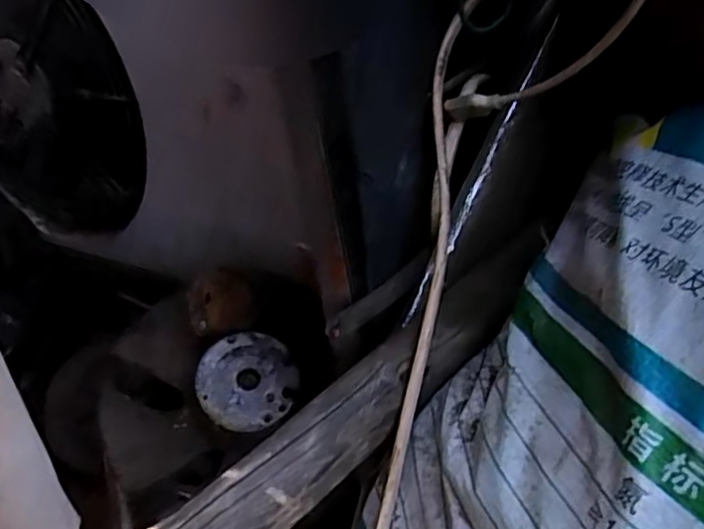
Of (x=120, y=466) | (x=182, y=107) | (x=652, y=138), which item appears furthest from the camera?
(x=182, y=107)

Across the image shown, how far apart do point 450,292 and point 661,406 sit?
15.7cm

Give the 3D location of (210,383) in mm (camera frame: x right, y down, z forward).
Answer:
(-90, 75, 424)

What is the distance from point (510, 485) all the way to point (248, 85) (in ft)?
1.08

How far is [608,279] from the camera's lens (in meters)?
0.24

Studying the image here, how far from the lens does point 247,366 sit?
17.07 inches

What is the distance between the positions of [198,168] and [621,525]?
0.48m

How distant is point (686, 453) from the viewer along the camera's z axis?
7.44 inches

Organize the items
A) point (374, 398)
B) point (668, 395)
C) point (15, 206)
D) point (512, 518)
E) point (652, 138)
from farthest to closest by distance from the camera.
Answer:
point (15, 206), point (374, 398), point (652, 138), point (512, 518), point (668, 395)

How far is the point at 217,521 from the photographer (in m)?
0.25

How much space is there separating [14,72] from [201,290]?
1.103ft

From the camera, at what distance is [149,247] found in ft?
2.16

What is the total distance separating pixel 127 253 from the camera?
674 millimetres

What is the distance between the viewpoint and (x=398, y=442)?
0.967 ft

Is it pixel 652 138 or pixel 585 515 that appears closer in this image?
pixel 585 515

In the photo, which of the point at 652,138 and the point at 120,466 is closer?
the point at 652,138

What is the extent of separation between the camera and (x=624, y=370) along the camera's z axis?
8.37 inches

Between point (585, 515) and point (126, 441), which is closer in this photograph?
point (585, 515)

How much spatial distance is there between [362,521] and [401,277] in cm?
11.9

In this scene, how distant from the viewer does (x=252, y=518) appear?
0.26 m

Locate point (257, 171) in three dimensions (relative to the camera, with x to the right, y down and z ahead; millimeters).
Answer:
(-79, -77, 557)

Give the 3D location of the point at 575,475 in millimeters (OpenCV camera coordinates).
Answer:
(72, 68, 216)

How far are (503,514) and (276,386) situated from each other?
0.23m
